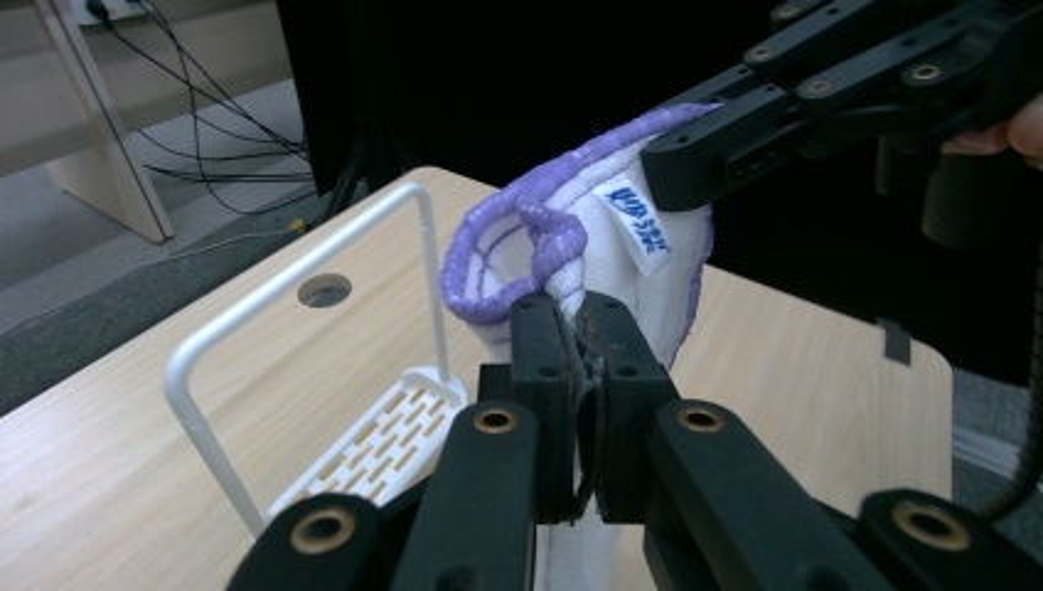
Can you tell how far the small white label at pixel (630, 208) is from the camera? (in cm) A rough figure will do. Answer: Roughly 15 cm.
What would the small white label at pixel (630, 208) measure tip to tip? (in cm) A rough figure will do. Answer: I'd guess 3 cm.
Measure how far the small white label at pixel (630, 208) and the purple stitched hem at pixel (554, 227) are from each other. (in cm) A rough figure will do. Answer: It comes to 3 cm.
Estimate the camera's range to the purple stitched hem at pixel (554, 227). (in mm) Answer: I'd say 132 mm.
